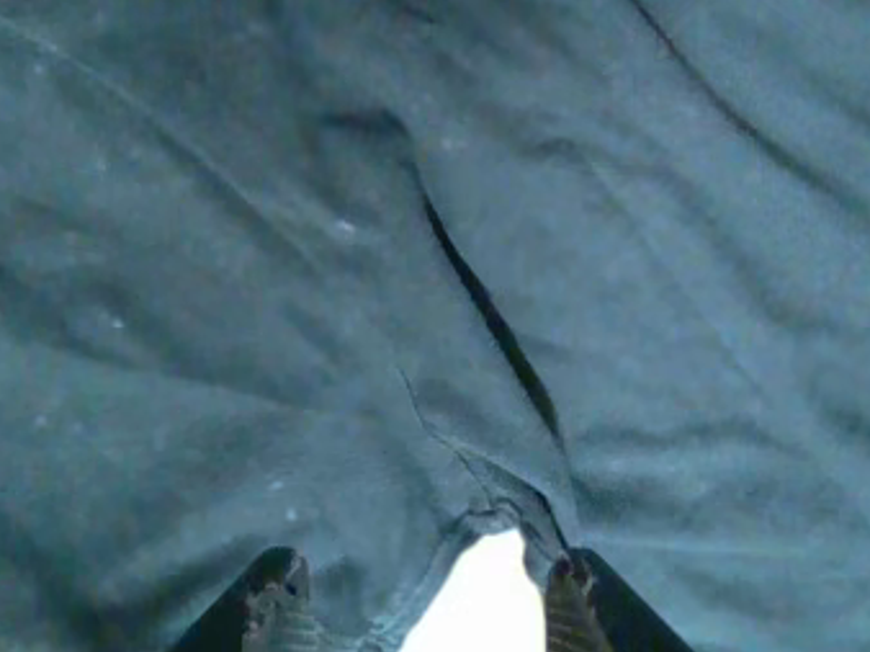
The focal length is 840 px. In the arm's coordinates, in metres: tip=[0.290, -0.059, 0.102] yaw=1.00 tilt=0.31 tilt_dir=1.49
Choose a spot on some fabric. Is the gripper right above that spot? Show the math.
Fabric: at (613, 191)
Where the gripper would land: (297, 296)
Offset right in the picture ≈ 0.082 m
Offset up in the picture ≈ 0.023 m
Picture right, in the arm's axes = (cos(yaw), sin(yaw)) = (cos(1.00), sin(1.00)) = (0.540, 0.841)
Picture up, in the arm's axes = (-sin(yaw), cos(yaw)) = (-0.841, 0.540)
Move = offset right × picture right + offset up × picture up = 0.082 × (0.540, 0.841) + 0.023 × (-0.841, 0.540) = (0.025, 0.081) m
Goal = tip + move = (0.290, -0.059) + (0.025, 0.081) = (0.315, 0.022) m
Distance to move = √(0.025² + 0.081²) = 0.085 m
Lined up (within 0.02 m)? 0.085 ≥ 0.02, so no
